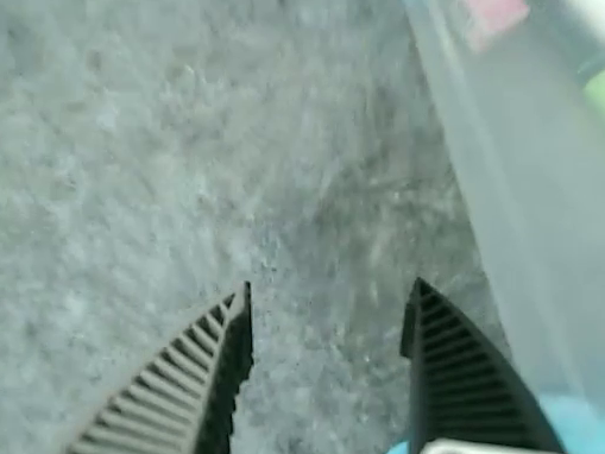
The range from the camera to the pouch @ column 548, row 282 is 0.173m.
The estimated depth of the spot at column 194, row 199 from the camera is 0.184m.
Going straight from the pouch @ column 548, row 282 to the spot at column 541, row 290 covers 0.004m.
The distance from the camera to the spot at column 568, row 139 is 0.177m.
In the real scene, the spot at column 256, row 14 and the spot at column 315, row 200 are separated by 0.070m, point to point.
Relative to the camera, the spot at column 315, row 200 sits at a depth of 0.181m.
The camera sees the spot at column 256, row 14 at a depth of 0.191m.
The spot at column 75, row 275 appears at a camera distance of 0.184m.
